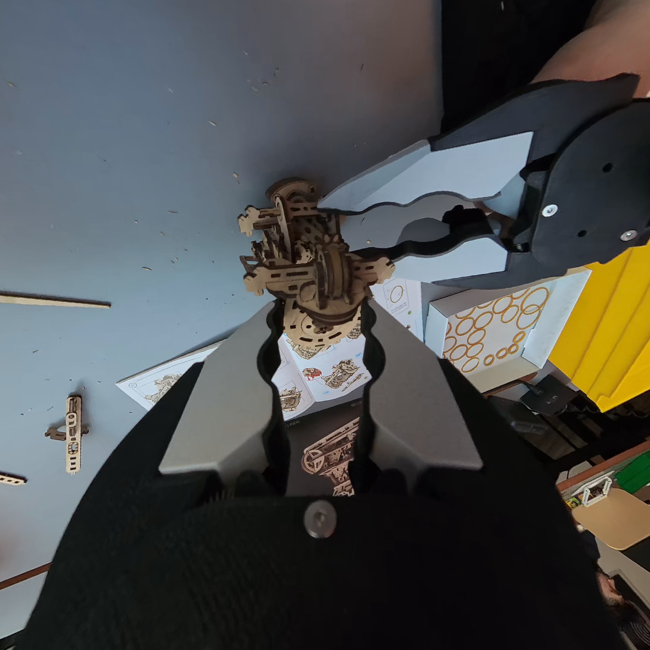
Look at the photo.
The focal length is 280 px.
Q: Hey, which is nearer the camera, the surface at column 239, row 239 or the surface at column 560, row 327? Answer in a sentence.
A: The surface at column 239, row 239 is closer to the camera.
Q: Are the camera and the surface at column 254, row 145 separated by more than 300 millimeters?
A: no
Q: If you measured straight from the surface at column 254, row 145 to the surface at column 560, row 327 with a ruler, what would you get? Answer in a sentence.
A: That's roughly 418 millimeters.
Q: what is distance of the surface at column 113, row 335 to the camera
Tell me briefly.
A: Close to 224 millimeters.
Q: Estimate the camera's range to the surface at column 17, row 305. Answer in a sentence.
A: It's roughly 192 millimeters from the lens.
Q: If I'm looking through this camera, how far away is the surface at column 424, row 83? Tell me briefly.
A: Maybe 189 millimeters.
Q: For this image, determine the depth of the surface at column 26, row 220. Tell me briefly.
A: Estimated at 168 millimeters.
